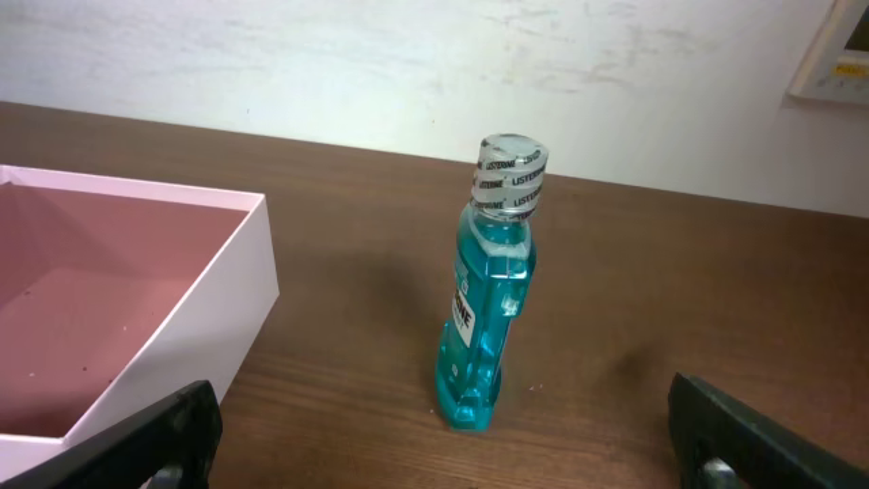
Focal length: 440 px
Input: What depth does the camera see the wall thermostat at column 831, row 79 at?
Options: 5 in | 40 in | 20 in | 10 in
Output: 20 in
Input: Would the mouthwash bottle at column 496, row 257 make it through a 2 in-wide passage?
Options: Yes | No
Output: Yes
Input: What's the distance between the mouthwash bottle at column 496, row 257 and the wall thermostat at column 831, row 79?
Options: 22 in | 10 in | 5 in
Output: 22 in
